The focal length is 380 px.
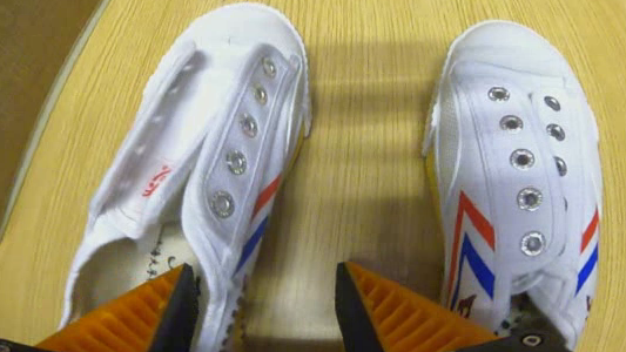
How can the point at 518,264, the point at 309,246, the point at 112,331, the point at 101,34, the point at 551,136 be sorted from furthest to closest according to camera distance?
1. the point at 101,34
2. the point at 309,246
3. the point at 551,136
4. the point at 518,264
5. the point at 112,331

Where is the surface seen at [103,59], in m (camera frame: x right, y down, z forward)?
(-0.155, -0.096, 0.243)

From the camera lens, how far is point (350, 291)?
135 millimetres

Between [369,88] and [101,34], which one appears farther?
[101,34]

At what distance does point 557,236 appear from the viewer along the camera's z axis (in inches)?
4.67

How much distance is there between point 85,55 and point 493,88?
0.919ft

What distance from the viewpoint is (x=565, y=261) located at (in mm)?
116

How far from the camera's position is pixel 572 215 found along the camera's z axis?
124 mm

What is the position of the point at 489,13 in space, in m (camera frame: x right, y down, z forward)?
(0.125, -0.120, 0.223)

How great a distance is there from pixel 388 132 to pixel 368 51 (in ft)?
0.204

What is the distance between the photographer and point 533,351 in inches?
2.92

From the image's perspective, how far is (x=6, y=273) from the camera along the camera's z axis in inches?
7.68

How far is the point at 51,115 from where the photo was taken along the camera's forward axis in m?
0.232

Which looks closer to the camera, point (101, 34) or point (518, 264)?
point (518, 264)

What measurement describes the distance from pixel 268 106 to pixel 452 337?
0.118 m

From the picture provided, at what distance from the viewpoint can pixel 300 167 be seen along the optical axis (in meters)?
0.203

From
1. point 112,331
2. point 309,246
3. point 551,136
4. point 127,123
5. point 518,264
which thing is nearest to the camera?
point 112,331

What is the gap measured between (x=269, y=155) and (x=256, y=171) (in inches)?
0.48

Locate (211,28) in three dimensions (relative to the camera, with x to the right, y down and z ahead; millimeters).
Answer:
(-47, -80, 166)

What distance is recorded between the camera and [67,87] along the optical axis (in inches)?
9.40

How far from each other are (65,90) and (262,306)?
22.2cm

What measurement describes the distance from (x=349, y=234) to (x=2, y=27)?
0.250 meters

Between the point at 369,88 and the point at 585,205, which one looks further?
the point at 369,88
